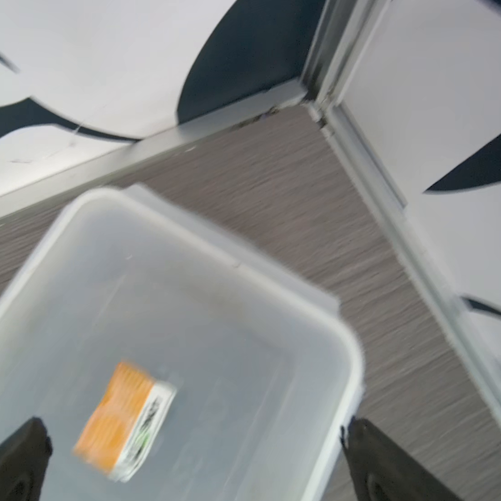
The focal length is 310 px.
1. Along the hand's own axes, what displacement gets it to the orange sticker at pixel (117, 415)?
4.1cm left, 3.0cm down, 2.9cm forward
